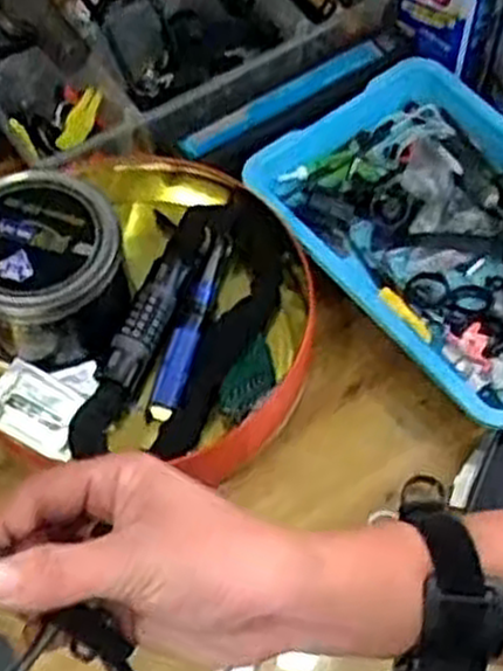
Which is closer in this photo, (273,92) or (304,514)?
(304,514)

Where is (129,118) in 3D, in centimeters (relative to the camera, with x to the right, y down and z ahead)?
(-10.0, -17.8, 79.7)

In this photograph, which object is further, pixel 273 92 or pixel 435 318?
pixel 273 92

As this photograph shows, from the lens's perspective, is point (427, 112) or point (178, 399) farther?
point (427, 112)

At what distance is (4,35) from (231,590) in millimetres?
646

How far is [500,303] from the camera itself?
2.512 ft

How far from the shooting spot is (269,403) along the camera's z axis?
72.5 centimetres

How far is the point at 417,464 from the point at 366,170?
268 millimetres

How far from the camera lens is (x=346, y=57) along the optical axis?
87.5 cm

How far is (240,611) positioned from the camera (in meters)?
0.352

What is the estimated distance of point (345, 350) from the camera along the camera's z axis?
29.75 inches

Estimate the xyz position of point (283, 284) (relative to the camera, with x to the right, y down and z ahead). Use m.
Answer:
(0.028, -0.042, 0.791)

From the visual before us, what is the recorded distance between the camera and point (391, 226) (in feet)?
2.637

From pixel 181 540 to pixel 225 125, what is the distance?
1.834 feet

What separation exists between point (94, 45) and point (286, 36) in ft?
0.576

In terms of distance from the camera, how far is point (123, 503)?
36.8cm

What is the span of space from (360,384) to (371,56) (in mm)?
329

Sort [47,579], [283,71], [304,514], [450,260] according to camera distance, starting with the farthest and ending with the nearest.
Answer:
[283,71]
[450,260]
[304,514]
[47,579]

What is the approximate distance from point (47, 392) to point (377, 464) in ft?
0.872

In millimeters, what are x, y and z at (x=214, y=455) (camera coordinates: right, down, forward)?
(-27, 90, 686)

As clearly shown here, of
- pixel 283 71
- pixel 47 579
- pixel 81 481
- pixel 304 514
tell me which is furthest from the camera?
pixel 283 71

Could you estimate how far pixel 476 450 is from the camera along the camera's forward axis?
72.7 cm

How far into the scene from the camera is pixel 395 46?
90.0 cm
